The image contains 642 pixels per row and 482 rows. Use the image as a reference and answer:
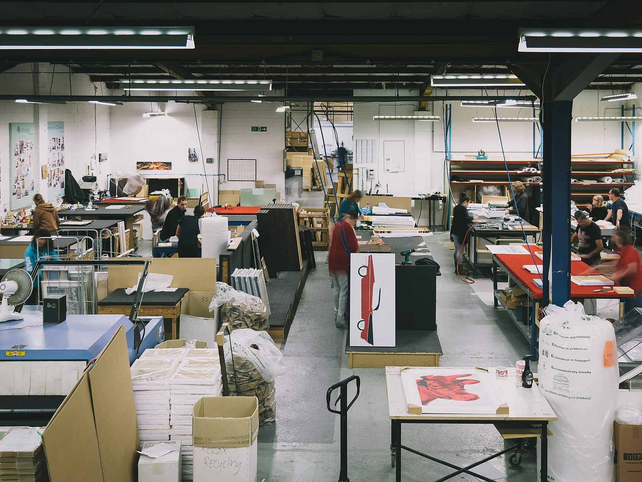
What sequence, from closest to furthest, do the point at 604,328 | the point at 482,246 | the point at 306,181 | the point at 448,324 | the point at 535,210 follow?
1. the point at 604,328
2. the point at 448,324
3. the point at 482,246
4. the point at 535,210
5. the point at 306,181

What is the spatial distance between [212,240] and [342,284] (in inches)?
68.5

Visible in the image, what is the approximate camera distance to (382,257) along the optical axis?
6.84 meters

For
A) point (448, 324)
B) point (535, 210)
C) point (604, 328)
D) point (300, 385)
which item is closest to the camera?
point (604, 328)

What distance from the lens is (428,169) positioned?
16.4 metres

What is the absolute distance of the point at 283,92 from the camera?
1599 cm

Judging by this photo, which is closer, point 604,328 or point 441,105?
point 604,328

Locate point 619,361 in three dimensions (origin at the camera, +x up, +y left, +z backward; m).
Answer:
(-0.87, -2.17, -4.67)

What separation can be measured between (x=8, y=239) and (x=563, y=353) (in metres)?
8.13

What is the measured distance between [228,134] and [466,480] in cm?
1275

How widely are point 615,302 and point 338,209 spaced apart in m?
4.08

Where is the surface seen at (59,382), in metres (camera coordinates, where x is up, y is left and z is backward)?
(-0.86, 1.60, -3.95)

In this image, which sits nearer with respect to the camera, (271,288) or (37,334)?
(37,334)

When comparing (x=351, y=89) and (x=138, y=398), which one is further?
(x=351, y=89)

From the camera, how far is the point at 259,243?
10462mm

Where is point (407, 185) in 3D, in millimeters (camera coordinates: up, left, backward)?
(1409, -2207, -16450)

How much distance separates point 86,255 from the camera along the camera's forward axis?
306 inches

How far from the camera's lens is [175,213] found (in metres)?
9.87

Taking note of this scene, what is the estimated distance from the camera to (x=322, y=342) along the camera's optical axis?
770 cm

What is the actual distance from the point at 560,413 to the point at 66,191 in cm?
1167

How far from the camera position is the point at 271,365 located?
539cm

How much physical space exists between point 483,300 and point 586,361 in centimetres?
551

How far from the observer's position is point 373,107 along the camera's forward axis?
1630 cm
